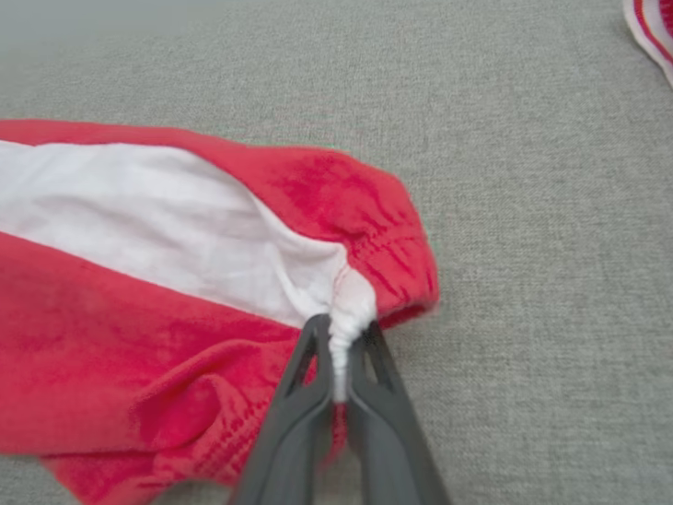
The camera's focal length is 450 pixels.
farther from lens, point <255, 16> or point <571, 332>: point <255, 16>
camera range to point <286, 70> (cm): 23
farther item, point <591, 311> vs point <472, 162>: point <472, 162>
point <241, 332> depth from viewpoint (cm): 12
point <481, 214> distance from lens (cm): 15
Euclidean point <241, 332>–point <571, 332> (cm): 9
